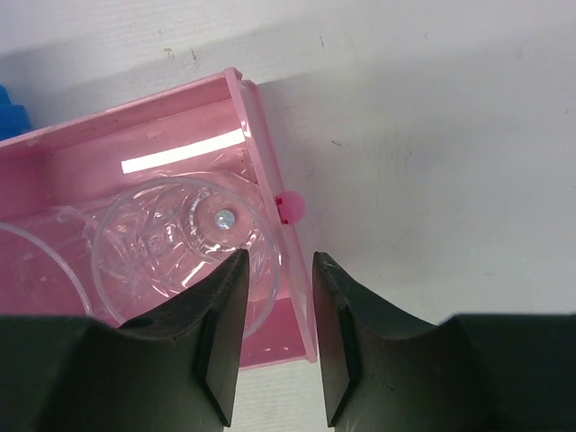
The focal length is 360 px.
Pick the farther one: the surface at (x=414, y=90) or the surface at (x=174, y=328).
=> The surface at (x=414, y=90).
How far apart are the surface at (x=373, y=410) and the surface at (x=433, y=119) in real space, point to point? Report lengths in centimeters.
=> 19.8 centimetres.
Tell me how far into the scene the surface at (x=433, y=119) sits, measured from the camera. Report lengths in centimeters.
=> 21.9 centimetres.
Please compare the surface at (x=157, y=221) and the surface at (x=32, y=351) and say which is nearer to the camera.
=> The surface at (x=32, y=351).
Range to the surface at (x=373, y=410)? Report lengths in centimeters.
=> 6.1 centimetres.
